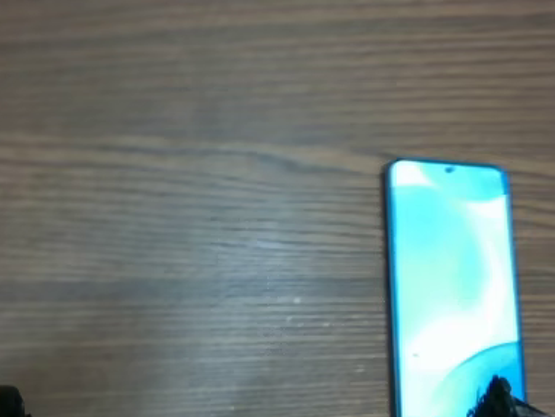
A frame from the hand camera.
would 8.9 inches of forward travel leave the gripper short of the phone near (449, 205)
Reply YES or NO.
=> NO
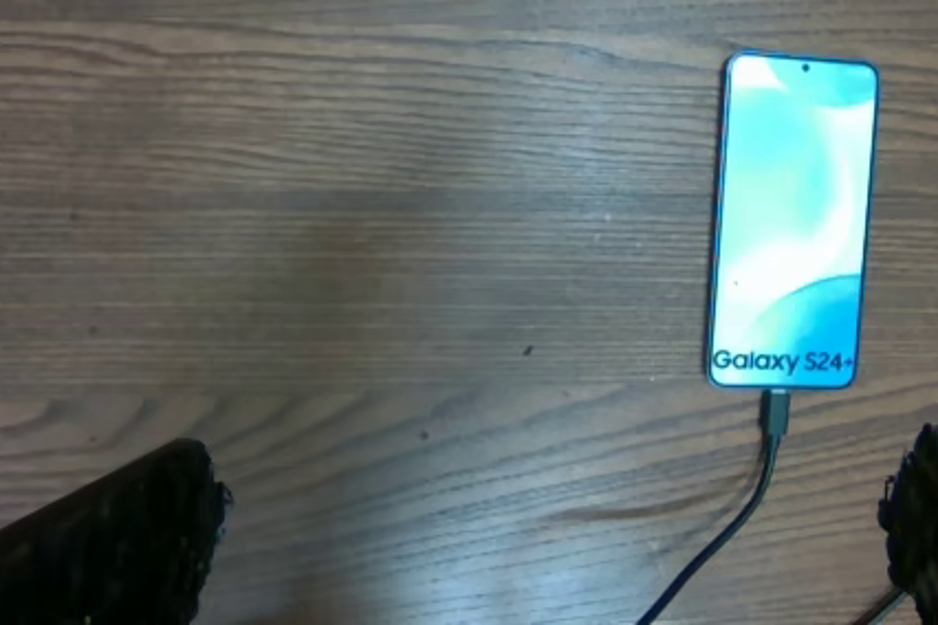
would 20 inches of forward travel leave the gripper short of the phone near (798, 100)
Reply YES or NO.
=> NO
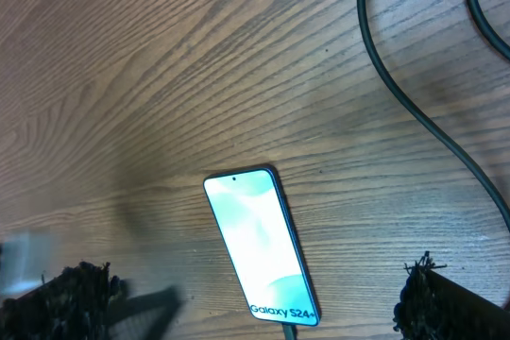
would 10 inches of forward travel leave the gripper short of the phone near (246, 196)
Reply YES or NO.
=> NO
